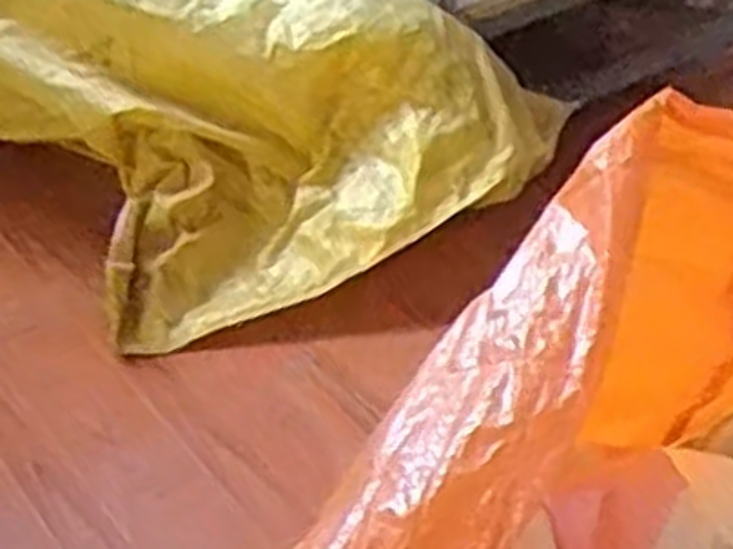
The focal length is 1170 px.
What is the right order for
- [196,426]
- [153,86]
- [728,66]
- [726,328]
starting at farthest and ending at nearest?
[728,66], [153,86], [196,426], [726,328]

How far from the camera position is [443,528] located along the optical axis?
715 mm

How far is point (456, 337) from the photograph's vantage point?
83.0 cm

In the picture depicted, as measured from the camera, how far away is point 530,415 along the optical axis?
2.448 ft

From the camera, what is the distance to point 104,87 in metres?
1.670

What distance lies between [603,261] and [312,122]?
994 mm

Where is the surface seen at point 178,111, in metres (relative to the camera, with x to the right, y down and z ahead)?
(-0.263, -0.228, 1.699)

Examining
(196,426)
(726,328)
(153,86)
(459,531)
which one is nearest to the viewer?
(459,531)

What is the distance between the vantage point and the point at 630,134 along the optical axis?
0.841 m

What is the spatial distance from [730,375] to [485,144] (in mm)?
682

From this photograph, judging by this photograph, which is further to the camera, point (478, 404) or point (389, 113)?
point (389, 113)

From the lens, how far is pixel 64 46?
1.709 m

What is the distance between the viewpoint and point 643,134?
847 millimetres

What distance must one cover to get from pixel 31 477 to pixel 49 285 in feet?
1.267

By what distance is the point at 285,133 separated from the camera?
5.715ft

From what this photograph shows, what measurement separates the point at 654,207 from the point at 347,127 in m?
0.881

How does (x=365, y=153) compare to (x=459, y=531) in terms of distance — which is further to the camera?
(x=365, y=153)

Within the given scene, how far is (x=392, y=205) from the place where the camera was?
66.24 inches

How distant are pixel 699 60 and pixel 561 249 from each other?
1.726 m

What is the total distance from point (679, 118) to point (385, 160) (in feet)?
2.803

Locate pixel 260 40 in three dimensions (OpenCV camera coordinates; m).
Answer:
(-0.148, -0.328, 1.699)

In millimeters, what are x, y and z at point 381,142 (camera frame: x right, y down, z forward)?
(24, -189, 1713)

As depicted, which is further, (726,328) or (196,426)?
(196,426)
